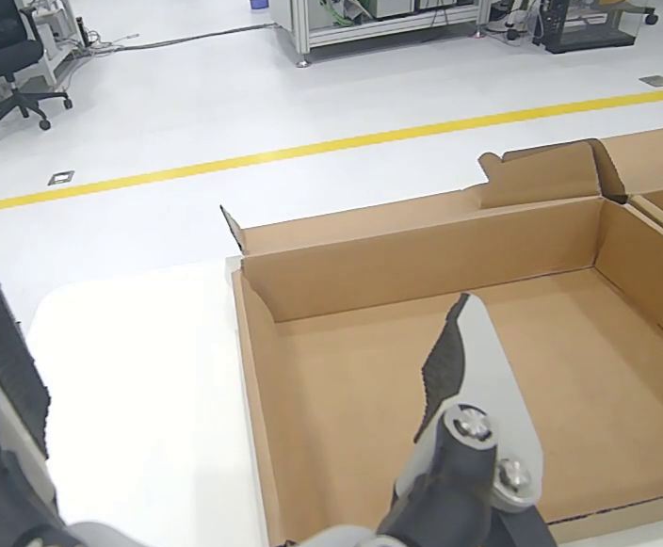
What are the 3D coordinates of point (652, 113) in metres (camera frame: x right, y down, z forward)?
(1.414, -0.714, 2.293)

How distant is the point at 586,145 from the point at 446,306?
19.3cm

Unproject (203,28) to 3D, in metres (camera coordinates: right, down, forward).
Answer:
(-1.073, -2.139, 3.736)

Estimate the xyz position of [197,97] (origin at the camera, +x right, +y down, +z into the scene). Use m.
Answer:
(-0.816, -1.105, 2.695)

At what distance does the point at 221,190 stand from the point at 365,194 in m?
0.604

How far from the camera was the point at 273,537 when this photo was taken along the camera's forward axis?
21.1cm

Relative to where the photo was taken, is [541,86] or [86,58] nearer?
[541,86]

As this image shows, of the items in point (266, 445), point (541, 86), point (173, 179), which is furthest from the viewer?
point (541, 86)

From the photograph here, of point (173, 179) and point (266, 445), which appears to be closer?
point (266, 445)

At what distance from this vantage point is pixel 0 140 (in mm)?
2447

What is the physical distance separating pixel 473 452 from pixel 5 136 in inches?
130.87

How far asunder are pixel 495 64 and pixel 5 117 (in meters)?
3.178

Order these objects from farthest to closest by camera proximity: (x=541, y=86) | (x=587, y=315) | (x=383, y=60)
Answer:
(x=383, y=60) > (x=541, y=86) > (x=587, y=315)

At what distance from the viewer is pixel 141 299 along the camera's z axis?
1.421 ft

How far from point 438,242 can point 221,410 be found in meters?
0.229

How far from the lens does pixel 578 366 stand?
37.2cm

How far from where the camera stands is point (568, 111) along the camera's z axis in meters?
2.330

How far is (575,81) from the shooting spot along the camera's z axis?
2576 mm

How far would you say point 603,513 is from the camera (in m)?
0.269

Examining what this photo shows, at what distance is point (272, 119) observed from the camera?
2414 millimetres

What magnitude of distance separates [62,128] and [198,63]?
1138mm

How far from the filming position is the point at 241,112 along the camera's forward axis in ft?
8.171

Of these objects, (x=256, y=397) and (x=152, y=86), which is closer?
(x=256, y=397)
